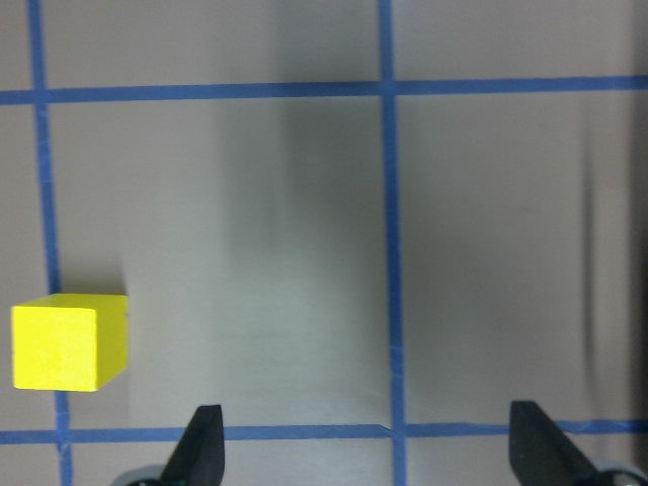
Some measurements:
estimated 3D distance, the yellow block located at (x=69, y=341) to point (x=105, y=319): 2.5 centimeters
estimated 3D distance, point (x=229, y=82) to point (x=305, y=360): 20.1 centimeters
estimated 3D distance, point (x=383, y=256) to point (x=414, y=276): 2.6 centimeters
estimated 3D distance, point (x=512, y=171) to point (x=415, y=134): 7.2 centimeters
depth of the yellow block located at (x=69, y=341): 30.0 centimeters
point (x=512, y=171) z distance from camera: 32.2 centimeters
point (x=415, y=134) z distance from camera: 32.2 centimeters
